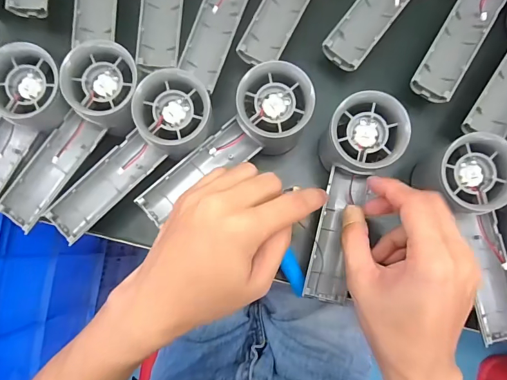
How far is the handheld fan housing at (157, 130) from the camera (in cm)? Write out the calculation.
Edges: (48, 220), (205, 85)
Real span: about 16.3 cm
Apparent span = sqrt((205 - 48)^2 + (220 - 85)^2) = 207 px
Focal length: about 360 px
Distance from the camera = focal length * real span / apparent span = 360 * 16.3 / 207 = 28.3 cm
